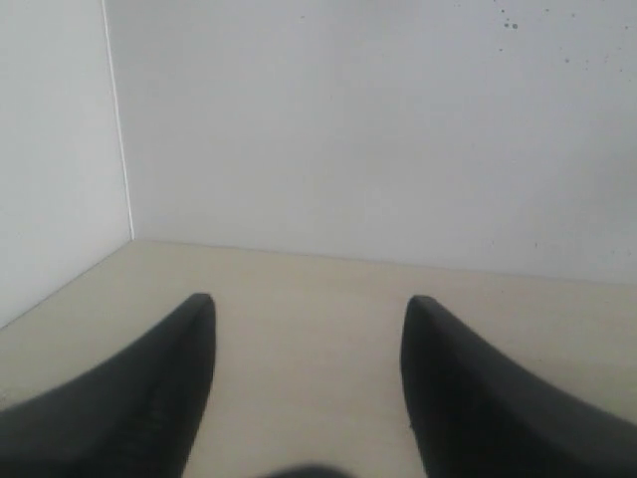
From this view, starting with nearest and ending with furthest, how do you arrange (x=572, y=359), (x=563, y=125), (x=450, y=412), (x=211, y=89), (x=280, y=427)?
(x=450, y=412) → (x=280, y=427) → (x=572, y=359) → (x=563, y=125) → (x=211, y=89)

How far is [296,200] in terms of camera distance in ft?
2.387

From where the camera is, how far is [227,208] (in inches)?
29.92

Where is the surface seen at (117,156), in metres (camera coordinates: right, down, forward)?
(-0.301, -0.091, 0.748)

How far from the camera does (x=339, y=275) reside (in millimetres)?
698

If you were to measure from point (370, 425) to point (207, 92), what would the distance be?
1.623 feet

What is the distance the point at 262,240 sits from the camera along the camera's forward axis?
30.19 inches

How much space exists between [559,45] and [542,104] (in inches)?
2.69

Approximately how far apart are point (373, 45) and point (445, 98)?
11.4 cm

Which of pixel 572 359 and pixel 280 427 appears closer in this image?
pixel 280 427

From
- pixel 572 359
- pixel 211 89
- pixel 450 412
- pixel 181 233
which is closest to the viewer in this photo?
pixel 450 412

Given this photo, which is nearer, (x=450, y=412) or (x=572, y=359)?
(x=450, y=412)

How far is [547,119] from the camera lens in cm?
61.2

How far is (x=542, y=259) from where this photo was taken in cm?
67.2

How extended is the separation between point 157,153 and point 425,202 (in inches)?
16.10

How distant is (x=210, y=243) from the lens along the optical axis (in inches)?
31.18

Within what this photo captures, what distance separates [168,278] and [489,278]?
448 mm

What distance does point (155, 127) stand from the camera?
29.08 inches

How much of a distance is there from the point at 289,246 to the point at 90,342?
12.16 inches

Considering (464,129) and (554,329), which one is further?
(464,129)

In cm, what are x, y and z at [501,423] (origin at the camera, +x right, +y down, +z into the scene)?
(2.5, 2.9, 6.8)

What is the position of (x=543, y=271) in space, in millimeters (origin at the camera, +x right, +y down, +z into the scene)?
(312, 75, 678)

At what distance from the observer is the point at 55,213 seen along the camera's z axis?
0.640m
